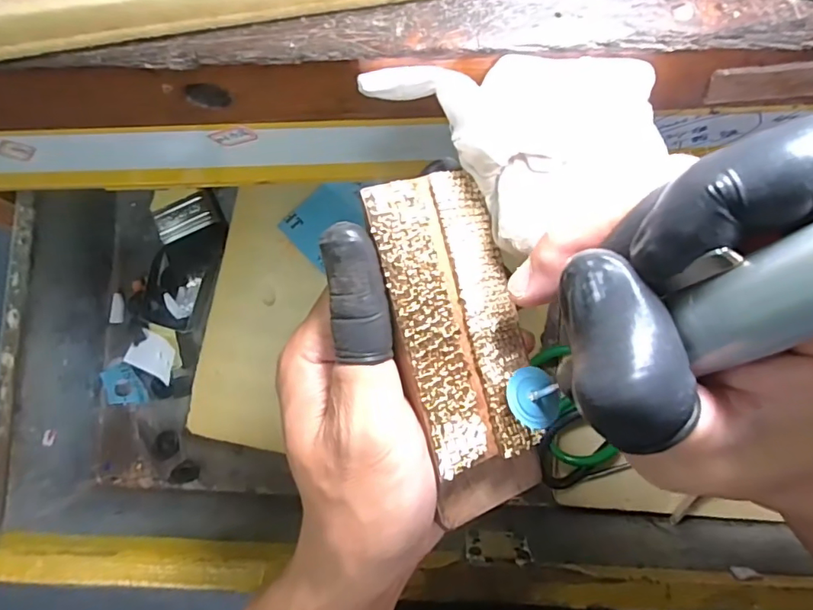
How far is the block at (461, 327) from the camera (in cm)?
18.8
